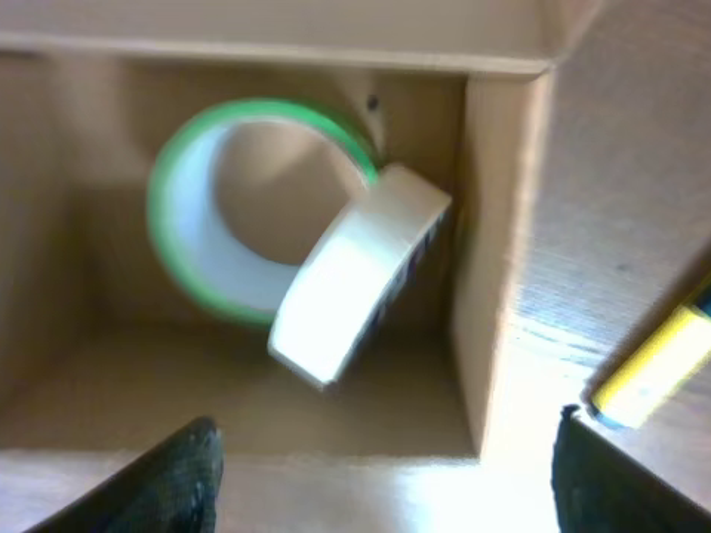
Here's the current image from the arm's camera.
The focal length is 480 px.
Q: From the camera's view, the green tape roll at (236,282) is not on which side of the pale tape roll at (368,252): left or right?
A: right
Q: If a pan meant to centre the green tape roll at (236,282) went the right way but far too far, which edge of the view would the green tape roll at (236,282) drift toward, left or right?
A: right
